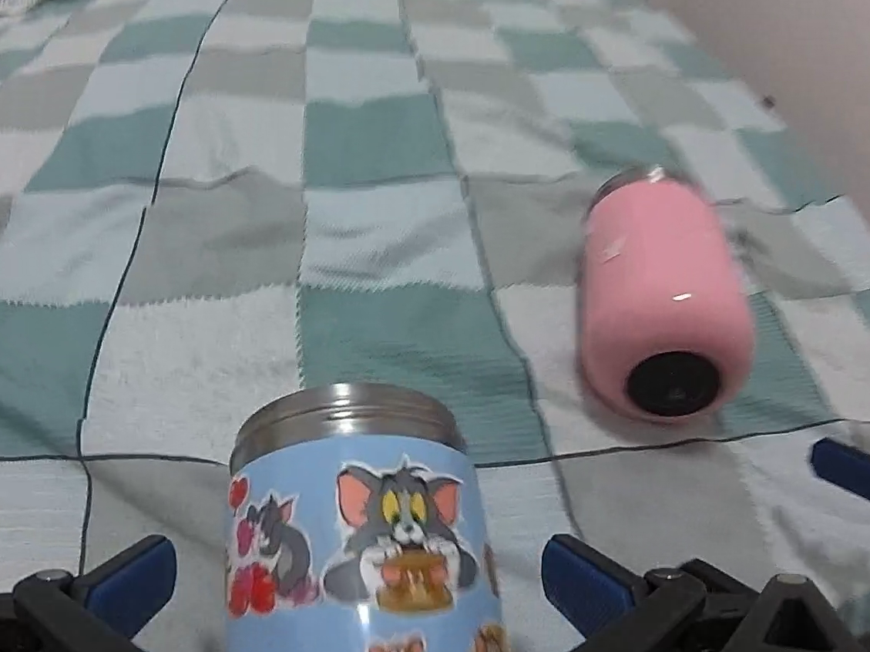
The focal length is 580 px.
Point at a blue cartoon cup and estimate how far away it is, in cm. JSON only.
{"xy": [361, 566], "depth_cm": 13.1}
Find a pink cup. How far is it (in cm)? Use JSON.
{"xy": [669, 337], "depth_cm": 20.2}
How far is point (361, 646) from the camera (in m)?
0.122
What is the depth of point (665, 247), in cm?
21.6
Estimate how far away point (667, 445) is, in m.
0.241
